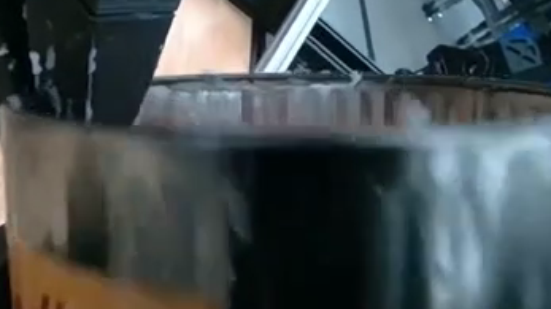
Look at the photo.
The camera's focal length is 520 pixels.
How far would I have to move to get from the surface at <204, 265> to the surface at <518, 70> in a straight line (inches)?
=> 22.5 inches.
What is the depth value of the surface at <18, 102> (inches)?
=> 3.1 inches.
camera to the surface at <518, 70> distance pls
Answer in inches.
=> 21.8 inches.
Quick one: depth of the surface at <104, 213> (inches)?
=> 2.1 inches.
